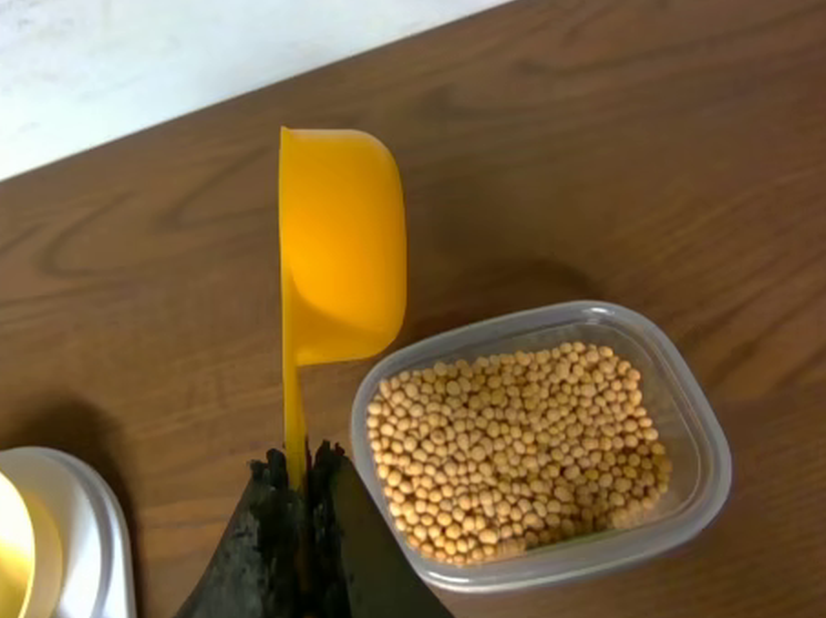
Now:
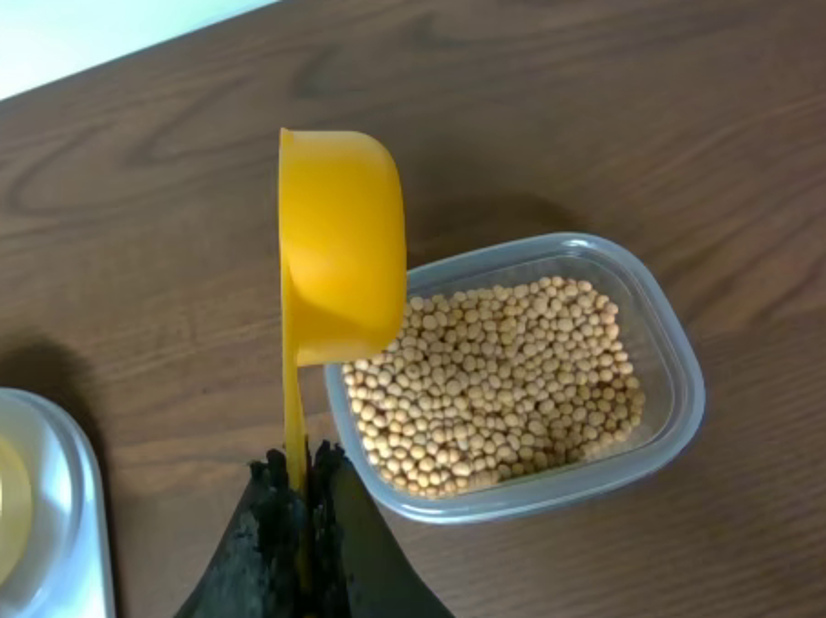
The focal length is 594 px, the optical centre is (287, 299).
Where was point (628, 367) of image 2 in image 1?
[652, 433]
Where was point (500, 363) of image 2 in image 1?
[524, 429]
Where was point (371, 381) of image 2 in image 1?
[396, 447]
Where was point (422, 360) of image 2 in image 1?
[446, 425]
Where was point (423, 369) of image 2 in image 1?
[448, 434]
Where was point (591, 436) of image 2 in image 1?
[618, 503]
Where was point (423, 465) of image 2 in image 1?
[450, 532]
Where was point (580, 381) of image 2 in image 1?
[605, 447]
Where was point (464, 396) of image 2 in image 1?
[489, 462]
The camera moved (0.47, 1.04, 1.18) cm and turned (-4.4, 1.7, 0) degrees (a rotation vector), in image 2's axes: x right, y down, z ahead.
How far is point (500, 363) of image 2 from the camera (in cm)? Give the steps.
Same point in image 1: (524, 429)
Lens distortion: small
Without the rotation = (524, 429) rotated by (4.4, -1.7, 0) degrees = (501, 381)
Shift in y = 381 - 363 = 18 px
Pixels from centre = 381 - 299 = 82 px
Depth = (focal length * move down - pixels from centre * move ahead) / shift = (594 * 1.04 - 82 * 1.18) / 18 = (617.76 - 96.76) / 18 = 521 / 18 = 28.9 cm
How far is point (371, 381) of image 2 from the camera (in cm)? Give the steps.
Same point in image 1: (396, 447)
Lens distortion: small
Without the rotation = (396, 447) rotated by (4.4, -1.7, 0) degrees = (376, 399)
Shift in y = 399 - 381 = 18 px
Pixels from centre = 399 - 299 = 100 px
Depth = (focal length * move down - pixels from centre * move ahead) / shift = (594 * 1.04 - 100 * 1.18) / 18 = (617.76 - 118) / 18 = 499.76 / 18 = 27.8 cm
